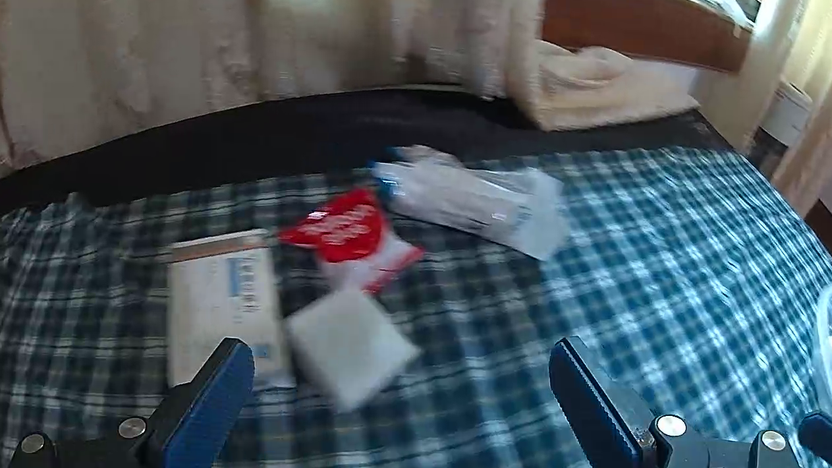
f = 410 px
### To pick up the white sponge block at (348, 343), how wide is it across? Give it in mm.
54 mm

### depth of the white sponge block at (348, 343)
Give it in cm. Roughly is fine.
19 cm

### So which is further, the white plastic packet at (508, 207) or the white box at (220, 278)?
the white plastic packet

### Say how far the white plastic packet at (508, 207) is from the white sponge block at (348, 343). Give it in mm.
139 mm

